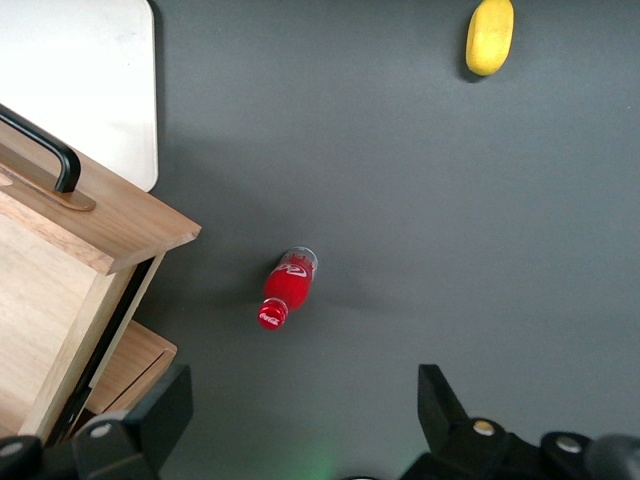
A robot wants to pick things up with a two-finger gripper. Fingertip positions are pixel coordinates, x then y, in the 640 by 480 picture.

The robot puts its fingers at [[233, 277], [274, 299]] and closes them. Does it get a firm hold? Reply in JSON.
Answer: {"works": false, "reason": "finger_hits_object"}

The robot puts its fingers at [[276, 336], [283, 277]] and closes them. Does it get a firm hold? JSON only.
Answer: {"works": true}

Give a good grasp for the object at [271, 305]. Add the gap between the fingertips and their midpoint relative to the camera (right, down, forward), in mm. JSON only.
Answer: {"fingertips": [[256, 295], [297, 316]], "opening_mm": 50, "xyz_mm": [-52, 71, 417]}

